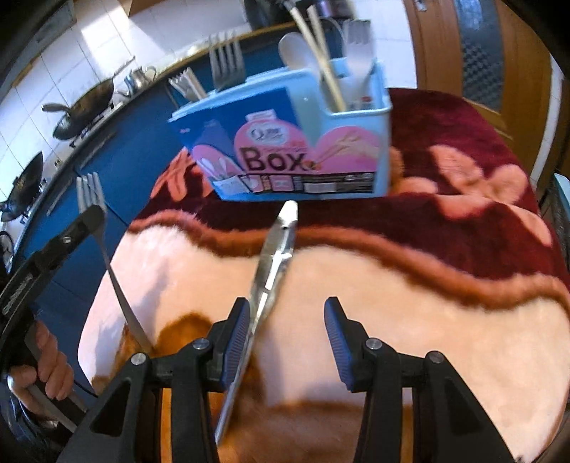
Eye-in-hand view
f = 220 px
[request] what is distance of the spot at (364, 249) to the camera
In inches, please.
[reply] approximately 6.0 inches
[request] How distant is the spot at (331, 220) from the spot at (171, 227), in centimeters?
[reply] approximately 19.2 centimeters
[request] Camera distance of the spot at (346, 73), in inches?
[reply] approximately 5.6 inches
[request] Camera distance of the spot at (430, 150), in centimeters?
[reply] approximately 18.7 centimeters
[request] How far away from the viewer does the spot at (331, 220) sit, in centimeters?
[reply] approximately 17.6 centimeters
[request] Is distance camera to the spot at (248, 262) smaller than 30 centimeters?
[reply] yes
